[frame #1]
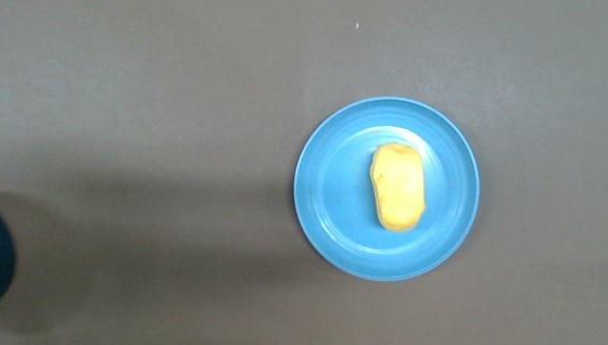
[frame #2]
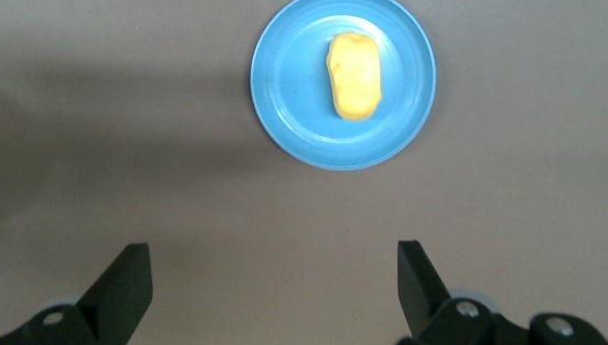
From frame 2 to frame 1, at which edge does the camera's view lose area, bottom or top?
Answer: bottom
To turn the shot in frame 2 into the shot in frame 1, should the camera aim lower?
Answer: no
